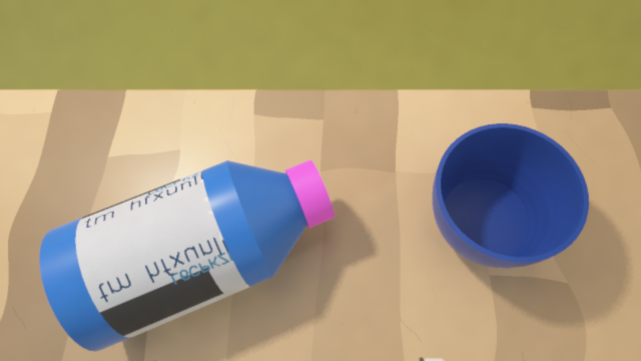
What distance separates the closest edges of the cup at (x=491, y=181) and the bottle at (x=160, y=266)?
~5 cm
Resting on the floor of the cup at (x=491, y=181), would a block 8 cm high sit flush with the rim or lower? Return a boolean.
False
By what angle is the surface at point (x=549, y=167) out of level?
~82°
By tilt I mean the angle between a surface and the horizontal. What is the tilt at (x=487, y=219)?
~0°
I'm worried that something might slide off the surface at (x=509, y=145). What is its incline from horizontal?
~82°
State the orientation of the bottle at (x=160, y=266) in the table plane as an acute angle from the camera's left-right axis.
~23°
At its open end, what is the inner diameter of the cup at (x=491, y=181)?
~6 cm
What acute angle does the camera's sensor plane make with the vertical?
~67°
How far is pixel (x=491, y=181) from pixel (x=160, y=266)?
~17 cm
